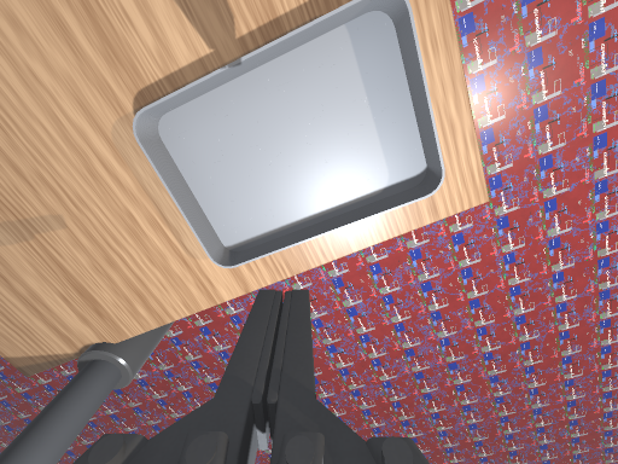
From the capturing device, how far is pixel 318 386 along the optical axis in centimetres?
148.7

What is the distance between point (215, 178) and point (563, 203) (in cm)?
136.6

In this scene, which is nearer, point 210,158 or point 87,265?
point 210,158

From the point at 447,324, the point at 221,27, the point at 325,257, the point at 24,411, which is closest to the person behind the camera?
the point at 221,27

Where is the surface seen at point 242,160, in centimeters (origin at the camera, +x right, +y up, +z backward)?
(-8.0, 8.5, -30.5)

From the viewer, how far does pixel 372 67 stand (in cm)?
26.6

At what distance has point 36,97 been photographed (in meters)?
0.287

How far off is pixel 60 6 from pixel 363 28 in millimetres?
302

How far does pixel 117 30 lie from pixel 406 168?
33.9 cm

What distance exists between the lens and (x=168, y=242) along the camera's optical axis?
13.85 inches

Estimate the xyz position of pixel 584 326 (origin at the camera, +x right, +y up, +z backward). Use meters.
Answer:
(1.377, -0.473, -1.281)

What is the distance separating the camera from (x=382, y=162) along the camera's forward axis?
30.2 cm

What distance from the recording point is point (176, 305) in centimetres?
39.2

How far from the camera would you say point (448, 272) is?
1181 millimetres

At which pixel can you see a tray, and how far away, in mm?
[299,134], 293 mm

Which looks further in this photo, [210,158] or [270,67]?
[210,158]

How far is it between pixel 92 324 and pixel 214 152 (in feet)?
1.161

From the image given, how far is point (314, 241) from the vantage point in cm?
34.6
